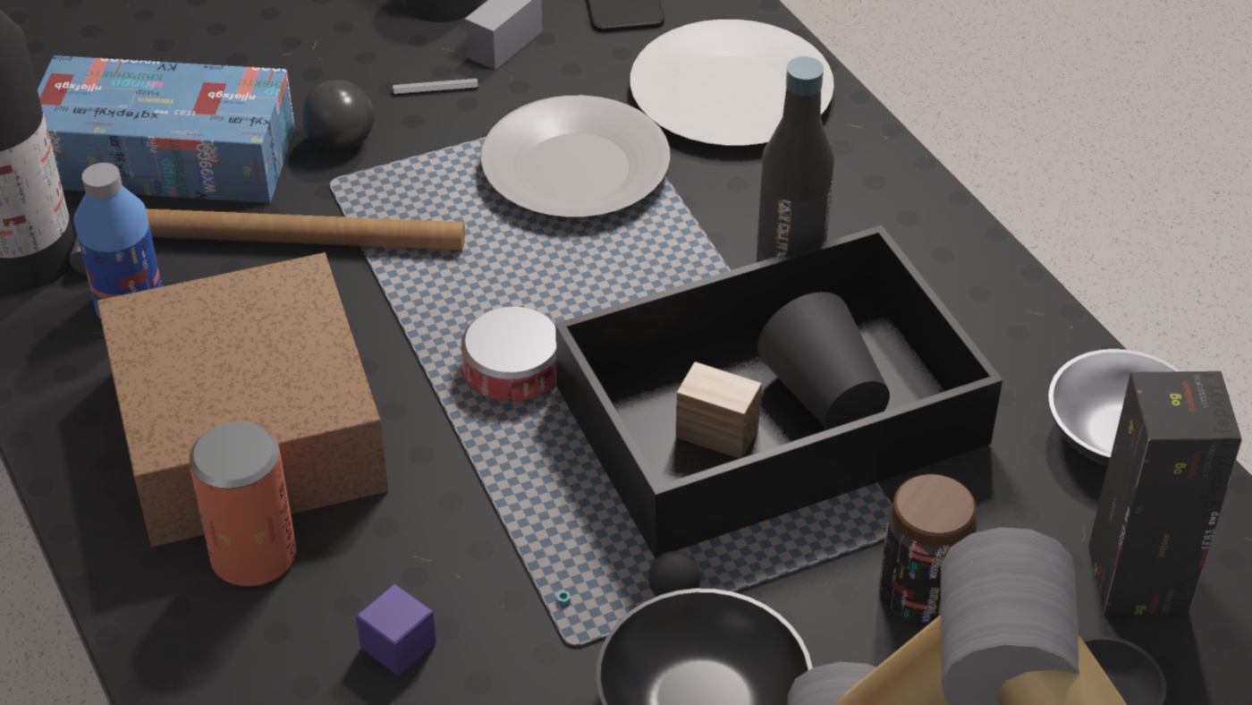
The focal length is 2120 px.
(1) Compute the depth of the surface at <841, 411> in camera coordinates. Report lengths in feet. Round it.
Solution: 6
(2) Could you estimate how far the ball at pixel <673, 573> is from the camera in feet? Round it.
Solution: 5
(3) the depth at the can at pixel <510, 354> in feet? Round it.
Solution: 6
